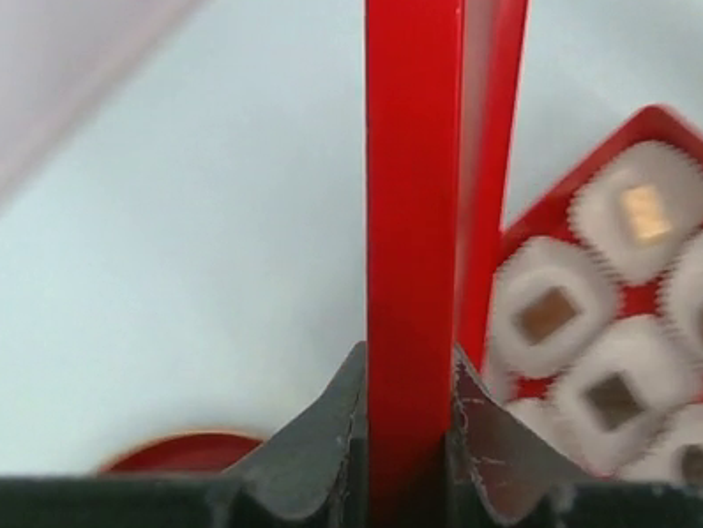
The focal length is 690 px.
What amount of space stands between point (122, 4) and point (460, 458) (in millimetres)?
588

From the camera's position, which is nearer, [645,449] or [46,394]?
[645,449]

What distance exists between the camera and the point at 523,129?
459mm

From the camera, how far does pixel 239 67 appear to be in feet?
1.85

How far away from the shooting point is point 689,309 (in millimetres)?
375

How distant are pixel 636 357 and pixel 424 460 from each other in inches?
12.58

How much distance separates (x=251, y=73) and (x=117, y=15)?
0.424 ft

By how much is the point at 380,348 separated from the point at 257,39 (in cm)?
51.7

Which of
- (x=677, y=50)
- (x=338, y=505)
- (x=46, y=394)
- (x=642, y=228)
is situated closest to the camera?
(x=338, y=505)

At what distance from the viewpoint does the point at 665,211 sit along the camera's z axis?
39.4cm

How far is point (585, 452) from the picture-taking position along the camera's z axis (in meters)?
0.37

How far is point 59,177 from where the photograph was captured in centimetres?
59.9

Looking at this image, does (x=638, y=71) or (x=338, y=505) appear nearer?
(x=338, y=505)

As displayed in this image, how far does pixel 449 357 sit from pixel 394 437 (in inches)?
0.56

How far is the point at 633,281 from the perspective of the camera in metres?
0.39

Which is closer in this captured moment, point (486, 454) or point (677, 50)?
point (486, 454)

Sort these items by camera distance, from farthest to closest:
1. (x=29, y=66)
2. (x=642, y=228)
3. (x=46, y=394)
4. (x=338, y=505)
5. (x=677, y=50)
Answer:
1. (x=29, y=66)
2. (x=46, y=394)
3. (x=677, y=50)
4. (x=642, y=228)
5. (x=338, y=505)

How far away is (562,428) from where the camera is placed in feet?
1.23

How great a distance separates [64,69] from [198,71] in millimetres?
113

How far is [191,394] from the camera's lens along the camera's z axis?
0.49 metres

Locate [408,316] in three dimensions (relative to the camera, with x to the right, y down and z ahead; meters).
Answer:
(0.008, 0.007, 0.092)

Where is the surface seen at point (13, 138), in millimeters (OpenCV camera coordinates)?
(-282, -105, 606)

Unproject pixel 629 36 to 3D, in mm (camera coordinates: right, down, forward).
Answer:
(188, -154, 451)
